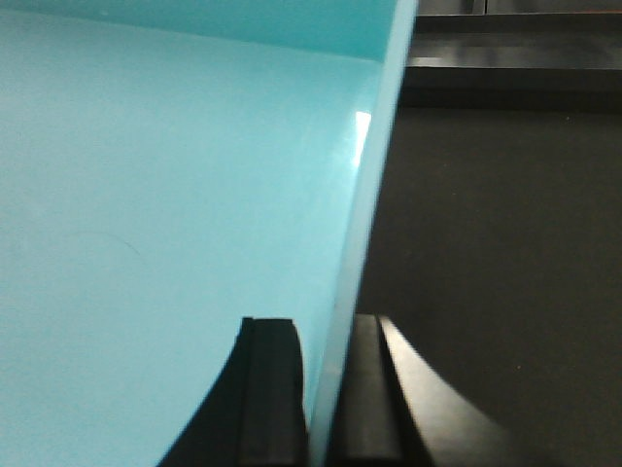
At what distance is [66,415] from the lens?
18.8 centimetres

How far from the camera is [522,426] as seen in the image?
1.489ft

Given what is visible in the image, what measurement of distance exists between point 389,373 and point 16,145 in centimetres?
21.0

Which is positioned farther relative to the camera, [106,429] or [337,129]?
[337,129]

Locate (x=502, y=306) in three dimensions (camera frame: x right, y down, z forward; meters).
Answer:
(0.220, 0.100, 0.551)

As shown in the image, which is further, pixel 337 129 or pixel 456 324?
pixel 456 324

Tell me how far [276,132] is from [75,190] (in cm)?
9.4

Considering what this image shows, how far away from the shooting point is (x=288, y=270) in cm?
19.7

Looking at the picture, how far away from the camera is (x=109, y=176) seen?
0.712ft

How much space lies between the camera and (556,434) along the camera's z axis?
1.460 ft

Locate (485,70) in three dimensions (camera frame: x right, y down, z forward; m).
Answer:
(0.288, -0.244, 0.791)

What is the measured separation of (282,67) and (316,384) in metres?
0.170

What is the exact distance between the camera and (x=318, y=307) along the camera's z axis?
0.615 feet

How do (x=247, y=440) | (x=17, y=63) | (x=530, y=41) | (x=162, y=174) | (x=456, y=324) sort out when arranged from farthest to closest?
1. (x=530, y=41)
2. (x=456, y=324)
3. (x=17, y=63)
4. (x=162, y=174)
5. (x=247, y=440)

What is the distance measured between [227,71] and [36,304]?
0.439ft

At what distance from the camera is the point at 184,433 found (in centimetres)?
7.5

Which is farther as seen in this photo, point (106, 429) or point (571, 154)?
point (571, 154)

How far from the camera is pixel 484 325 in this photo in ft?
1.760

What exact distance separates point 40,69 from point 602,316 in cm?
56.2

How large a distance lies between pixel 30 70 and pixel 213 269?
138 millimetres

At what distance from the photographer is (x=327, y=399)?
91mm

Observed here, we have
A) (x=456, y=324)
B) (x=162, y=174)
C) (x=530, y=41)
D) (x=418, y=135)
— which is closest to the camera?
(x=162, y=174)

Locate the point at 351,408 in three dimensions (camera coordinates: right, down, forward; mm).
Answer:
(8, 35, 89)
